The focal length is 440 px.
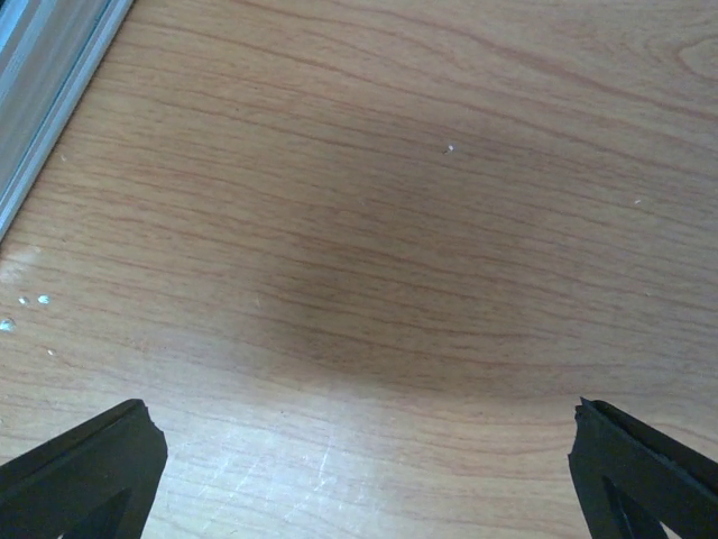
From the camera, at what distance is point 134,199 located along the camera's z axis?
0.137 m

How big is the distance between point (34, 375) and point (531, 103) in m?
0.177

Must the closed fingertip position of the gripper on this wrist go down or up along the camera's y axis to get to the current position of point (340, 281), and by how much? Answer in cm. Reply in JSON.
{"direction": "up", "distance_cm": 3.0}

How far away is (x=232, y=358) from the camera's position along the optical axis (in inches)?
5.40

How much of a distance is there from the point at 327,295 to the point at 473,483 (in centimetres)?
7.4

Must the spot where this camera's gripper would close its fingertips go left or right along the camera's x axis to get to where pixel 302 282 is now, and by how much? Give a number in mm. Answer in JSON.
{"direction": "left", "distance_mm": 19}

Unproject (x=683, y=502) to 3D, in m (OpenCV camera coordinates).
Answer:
(0.047, 0.034, 0.063)

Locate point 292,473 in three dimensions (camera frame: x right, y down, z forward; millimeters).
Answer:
(-21, 64, 138)

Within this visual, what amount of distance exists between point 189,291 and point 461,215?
0.287 feet

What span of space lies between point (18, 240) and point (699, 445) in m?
0.222

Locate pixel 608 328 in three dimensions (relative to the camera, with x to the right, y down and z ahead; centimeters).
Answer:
(7.6, 1.8, 13.4)

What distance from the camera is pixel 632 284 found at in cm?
13.3

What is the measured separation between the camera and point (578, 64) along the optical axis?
0.433ft

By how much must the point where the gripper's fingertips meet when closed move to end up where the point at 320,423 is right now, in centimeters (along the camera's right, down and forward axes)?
(-1.3, 1.5, 4.2)

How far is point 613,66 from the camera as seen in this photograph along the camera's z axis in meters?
0.132

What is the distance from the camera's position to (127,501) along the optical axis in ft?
0.265

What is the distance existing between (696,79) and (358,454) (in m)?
0.154

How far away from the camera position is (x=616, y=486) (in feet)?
0.258

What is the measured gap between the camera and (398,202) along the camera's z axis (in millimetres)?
135

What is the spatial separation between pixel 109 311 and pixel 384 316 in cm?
8.7

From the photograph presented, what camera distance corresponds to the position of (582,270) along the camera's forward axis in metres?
0.134

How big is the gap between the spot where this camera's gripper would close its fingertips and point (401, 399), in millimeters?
43
